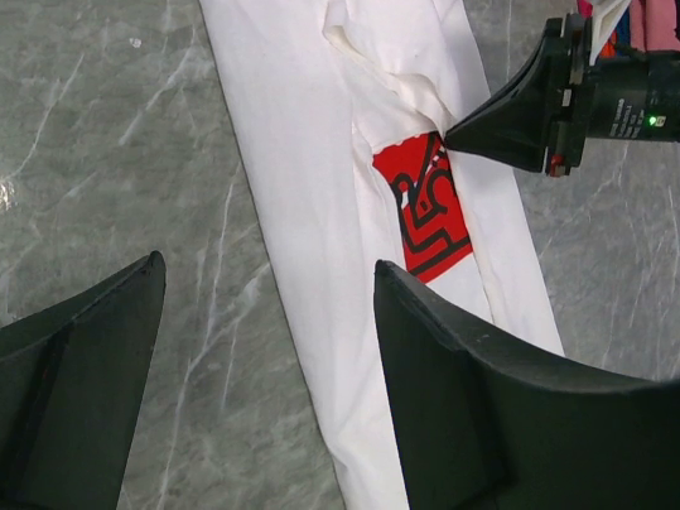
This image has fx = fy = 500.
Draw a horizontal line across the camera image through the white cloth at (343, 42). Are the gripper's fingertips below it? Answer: Yes.
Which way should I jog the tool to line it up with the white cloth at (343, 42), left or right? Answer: Right.
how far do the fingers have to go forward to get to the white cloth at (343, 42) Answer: 10.6 in.
